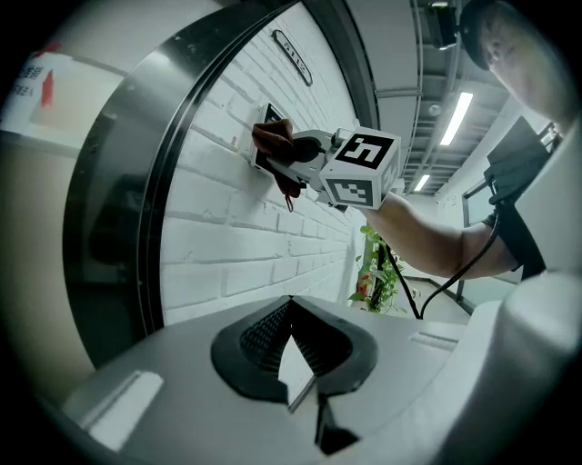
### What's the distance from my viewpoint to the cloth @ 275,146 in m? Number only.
0.184

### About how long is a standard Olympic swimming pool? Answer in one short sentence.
An Olympic swimming pool is 50 metres long.

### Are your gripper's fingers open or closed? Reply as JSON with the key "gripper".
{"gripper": "closed"}

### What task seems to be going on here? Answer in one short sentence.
Something mounted on the white brick wall seems to be getting wiped with a dark reddish cloth.

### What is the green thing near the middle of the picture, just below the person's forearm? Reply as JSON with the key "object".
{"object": "plant"}

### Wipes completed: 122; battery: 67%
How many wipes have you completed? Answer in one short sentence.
I have completed 122 wipes.

